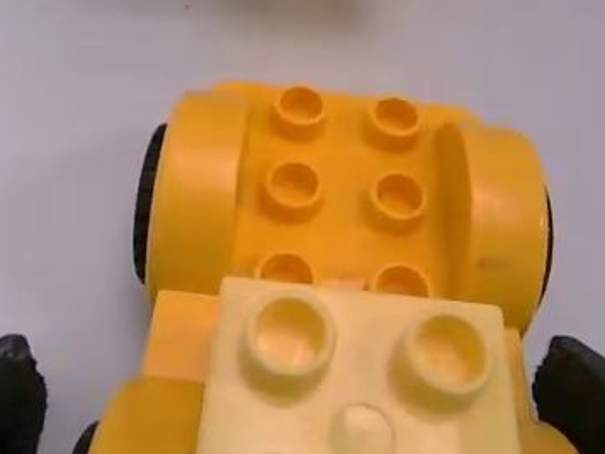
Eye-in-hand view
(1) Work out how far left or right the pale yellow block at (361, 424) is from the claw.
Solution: right 0.7 cm
